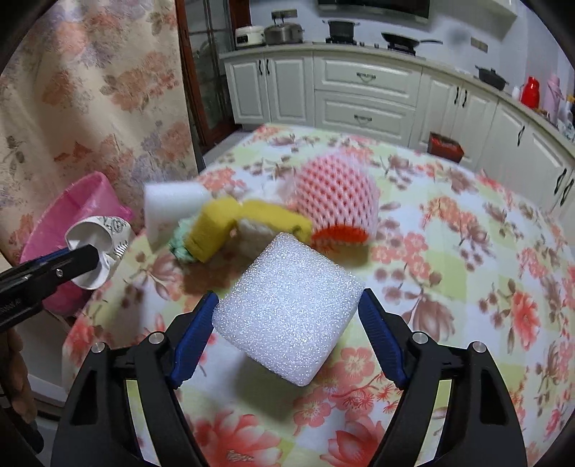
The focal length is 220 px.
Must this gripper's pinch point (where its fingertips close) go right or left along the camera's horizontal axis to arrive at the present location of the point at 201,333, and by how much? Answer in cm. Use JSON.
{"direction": "left", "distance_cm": 4.0}

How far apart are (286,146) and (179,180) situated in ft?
1.265

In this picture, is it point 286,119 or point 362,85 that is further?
point 286,119

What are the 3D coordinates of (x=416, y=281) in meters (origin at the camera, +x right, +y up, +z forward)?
(0.128, -0.044, 0.193)

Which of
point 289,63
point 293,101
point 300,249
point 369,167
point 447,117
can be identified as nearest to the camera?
point 300,249

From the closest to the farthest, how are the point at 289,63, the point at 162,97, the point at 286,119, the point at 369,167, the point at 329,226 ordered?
the point at 329,226, the point at 369,167, the point at 162,97, the point at 289,63, the point at 286,119

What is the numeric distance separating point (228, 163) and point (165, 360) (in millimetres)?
348

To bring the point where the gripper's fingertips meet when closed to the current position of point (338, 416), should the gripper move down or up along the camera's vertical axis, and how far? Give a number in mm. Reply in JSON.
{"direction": "down", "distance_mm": 100}

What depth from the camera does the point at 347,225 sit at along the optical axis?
0.621 feet

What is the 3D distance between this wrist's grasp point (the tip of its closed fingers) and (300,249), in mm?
30

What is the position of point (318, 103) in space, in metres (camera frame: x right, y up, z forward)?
(0.220, 0.989, 1.416)

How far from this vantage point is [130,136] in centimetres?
38.5

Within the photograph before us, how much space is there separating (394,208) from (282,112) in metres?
1.656

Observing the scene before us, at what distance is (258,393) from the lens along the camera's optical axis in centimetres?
14.3

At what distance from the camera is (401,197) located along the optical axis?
273mm

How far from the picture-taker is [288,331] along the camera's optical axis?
101 mm

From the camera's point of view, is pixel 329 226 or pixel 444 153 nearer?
pixel 329 226

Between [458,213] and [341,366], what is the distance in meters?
0.263

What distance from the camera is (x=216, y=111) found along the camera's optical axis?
1.804 metres

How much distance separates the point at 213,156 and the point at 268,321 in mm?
1792

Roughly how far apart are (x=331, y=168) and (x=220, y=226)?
11.9cm

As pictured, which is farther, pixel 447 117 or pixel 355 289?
pixel 447 117

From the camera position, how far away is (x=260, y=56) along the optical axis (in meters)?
1.250

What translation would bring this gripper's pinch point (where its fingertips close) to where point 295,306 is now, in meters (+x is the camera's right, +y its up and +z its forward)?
(0.002, 0.001, -0.020)

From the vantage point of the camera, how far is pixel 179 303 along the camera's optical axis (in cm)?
19.8

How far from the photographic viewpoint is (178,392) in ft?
0.461

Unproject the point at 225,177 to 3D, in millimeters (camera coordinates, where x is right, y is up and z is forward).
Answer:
(-99, 93, 330)
